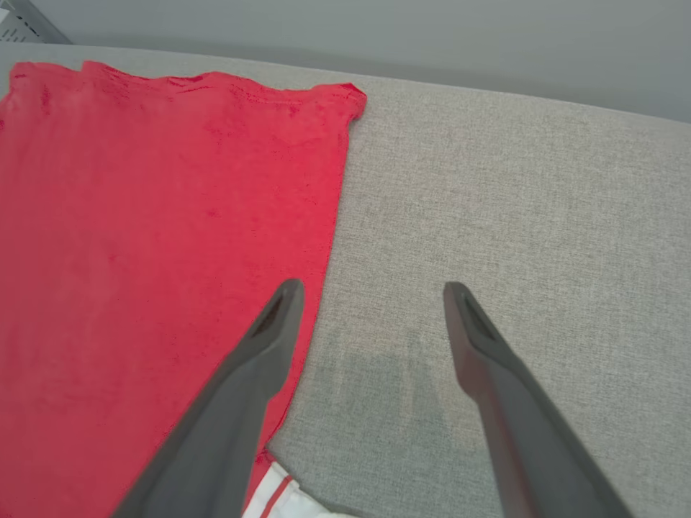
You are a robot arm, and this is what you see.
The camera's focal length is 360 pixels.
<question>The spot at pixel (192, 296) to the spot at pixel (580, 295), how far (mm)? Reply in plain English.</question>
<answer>Straight-line distance, the spot at pixel (192, 296) to the spot at pixel (580, 295): 249 mm.</answer>
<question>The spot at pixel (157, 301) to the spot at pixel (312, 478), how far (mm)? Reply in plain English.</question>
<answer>Straight-line distance, the spot at pixel (157, 301) to the spot at pixel (312, 478): 148 mm.</answer>
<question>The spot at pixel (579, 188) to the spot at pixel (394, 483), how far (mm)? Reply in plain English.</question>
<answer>Straight-line distance, the spot at pixel (579, 188) to the spot at pixel (394, 483): 227 mm.</answer>
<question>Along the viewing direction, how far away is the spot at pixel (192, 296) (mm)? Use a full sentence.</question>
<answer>The range from the camera to the spot at pixel (192, 296) is 235 mm.</answer>
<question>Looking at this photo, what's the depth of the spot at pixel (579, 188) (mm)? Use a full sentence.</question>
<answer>The depth of the spot at pixel (579, 188) is 238 mm.</answer>
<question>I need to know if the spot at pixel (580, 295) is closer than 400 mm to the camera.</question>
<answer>yes</answer>
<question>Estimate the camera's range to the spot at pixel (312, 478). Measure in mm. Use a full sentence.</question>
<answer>From the look of it, the spot at pixel (312, 478) is 202 mm from the camera.</answer>
